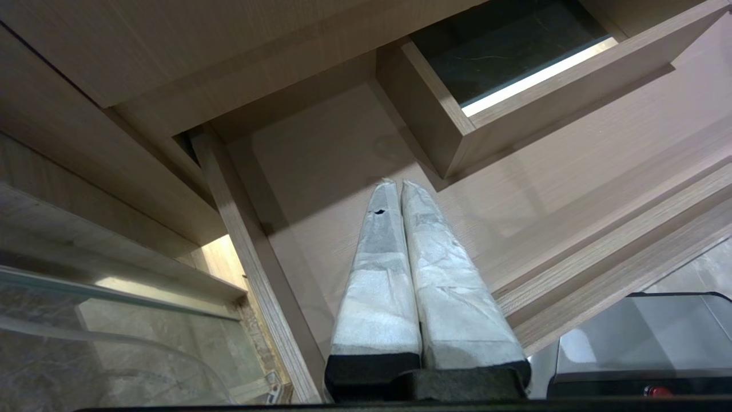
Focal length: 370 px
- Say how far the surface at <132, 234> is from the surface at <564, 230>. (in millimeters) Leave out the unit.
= 518
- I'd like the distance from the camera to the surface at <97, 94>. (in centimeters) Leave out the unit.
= 26.9
